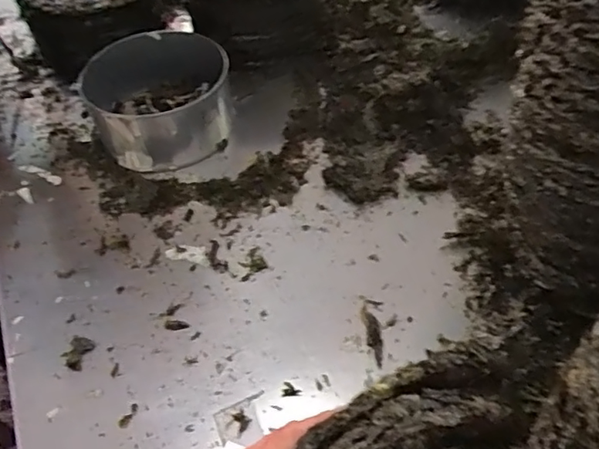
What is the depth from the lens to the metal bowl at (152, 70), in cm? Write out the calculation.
Edges: (80, 95), (231, 96)
True size across the line of sight ≈ 20.5 cm
Size in the image = sqrt((231 - 80)^2 + (96 - 95)^2) = 151 px
Focal length ≈ 570 px
Depth = focal length * true size / size in the image = 570 * 20.5 / 151 = 77.4 cm
